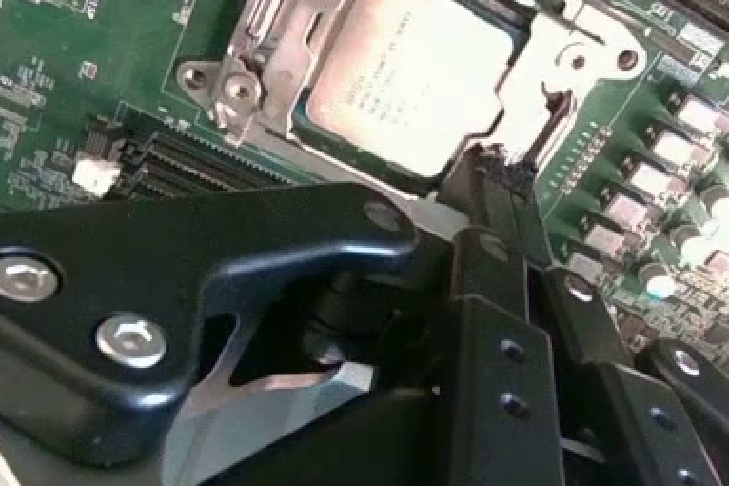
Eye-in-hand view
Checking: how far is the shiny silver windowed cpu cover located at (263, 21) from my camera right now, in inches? From the lens, the shiny silver windowed cpu cover located at (263, 21) is about 7.0 inches away.
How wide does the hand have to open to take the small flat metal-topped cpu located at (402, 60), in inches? Edge to edge, the small flat metal-topped cpu located at (402, 60) spans 1.7 inches.
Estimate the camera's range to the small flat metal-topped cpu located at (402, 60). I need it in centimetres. The small flat metal-topped cpu located at (402, 60) has a depth from the camera of 18.1 centimetres.
